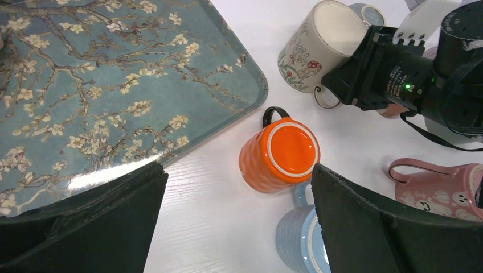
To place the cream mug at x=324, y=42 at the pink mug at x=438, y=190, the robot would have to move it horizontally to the right in the image.
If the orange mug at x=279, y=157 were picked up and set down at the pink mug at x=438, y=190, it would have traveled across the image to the right.
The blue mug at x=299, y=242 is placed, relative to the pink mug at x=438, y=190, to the left in this shot.
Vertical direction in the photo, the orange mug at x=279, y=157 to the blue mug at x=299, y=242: down.
